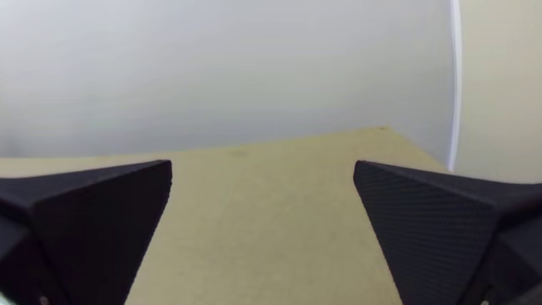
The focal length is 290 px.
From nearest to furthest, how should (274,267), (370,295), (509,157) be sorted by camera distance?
(370,295) → (274,267) → (509,157)

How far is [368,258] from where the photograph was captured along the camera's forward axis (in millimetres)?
253

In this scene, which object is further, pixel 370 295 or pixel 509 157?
pixel 509 157

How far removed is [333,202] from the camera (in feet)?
1.162

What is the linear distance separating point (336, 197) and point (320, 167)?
0.291 ft

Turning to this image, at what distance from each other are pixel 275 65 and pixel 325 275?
1.535 feet

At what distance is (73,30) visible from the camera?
532 millimetres

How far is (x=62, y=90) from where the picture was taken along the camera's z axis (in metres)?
0.590

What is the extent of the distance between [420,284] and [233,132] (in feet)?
1.976

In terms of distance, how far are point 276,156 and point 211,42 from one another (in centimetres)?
28.5

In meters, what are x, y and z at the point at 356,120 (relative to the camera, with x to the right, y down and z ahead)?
(0.205, -0.072, 0.661)

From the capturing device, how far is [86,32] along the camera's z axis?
53.8cm

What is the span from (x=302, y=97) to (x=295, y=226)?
1.233ft

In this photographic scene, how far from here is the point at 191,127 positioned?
2.099 ft

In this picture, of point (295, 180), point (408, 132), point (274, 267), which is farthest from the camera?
point (408, 132)

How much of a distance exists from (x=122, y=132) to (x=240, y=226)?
466mm

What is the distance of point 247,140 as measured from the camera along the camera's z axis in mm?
659

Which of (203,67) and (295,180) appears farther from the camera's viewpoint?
(203,67)

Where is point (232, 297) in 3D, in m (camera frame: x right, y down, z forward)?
(-0.033, 0.132, 0.231)

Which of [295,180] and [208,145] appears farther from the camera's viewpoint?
[208,145]

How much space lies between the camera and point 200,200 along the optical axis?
39.0 cm

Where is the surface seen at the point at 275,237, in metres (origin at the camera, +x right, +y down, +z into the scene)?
(0.005, 0.094, 0.305)

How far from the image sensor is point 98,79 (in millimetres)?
587
